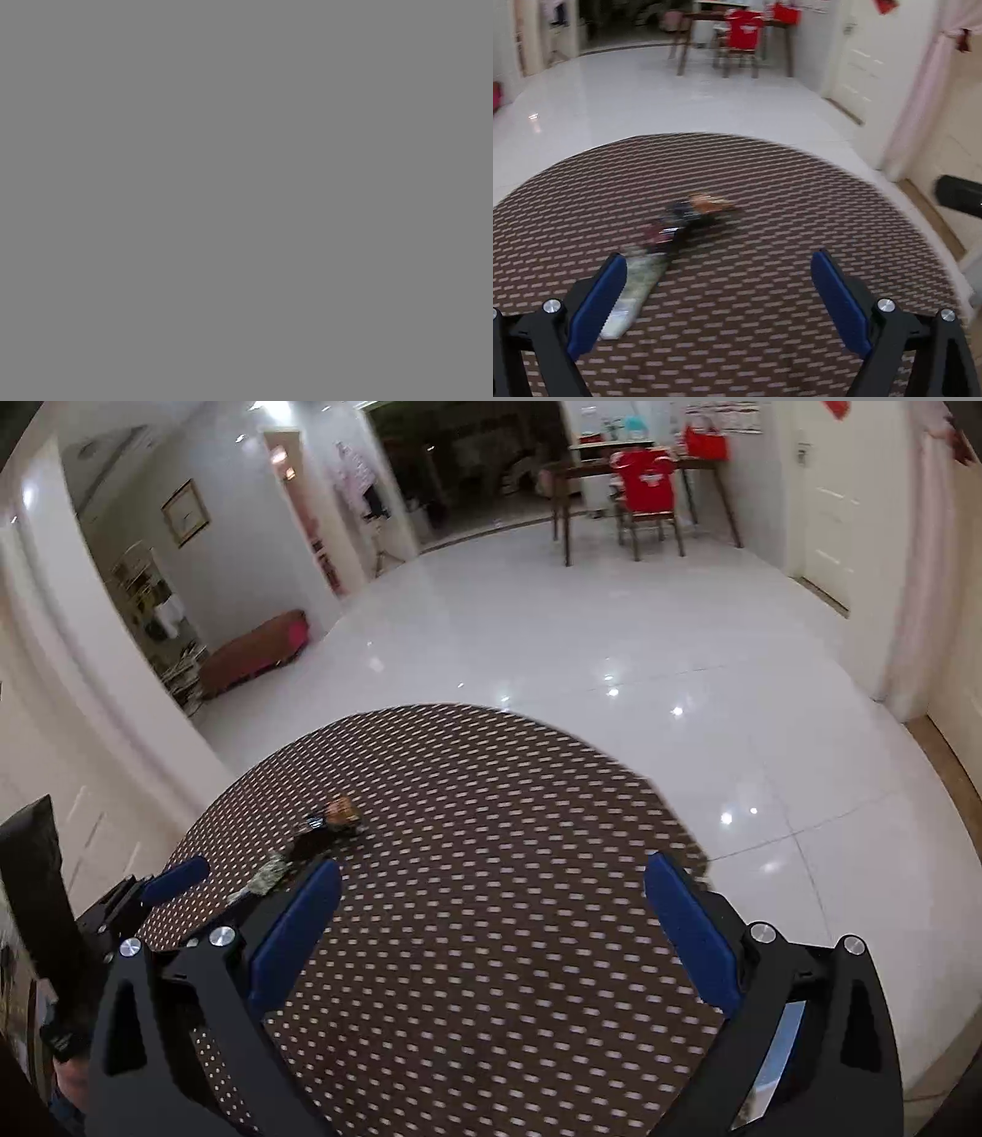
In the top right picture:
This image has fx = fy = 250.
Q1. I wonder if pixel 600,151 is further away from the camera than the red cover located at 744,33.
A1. no

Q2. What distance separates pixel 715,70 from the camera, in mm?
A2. Maybe 2797 millimeters.

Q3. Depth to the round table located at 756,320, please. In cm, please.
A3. The camera is 16.5 centimeters from the round table located at 756,320.

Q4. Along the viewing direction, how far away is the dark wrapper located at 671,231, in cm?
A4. The dark wrapper located at 671,231 sits about 20.3 centimeters away.

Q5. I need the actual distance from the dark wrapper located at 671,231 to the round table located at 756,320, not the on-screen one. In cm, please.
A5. 9.9 centimeters or so.

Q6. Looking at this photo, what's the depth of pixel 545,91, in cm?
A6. Pixel 545,91 sits about 204.2 centimeters away.

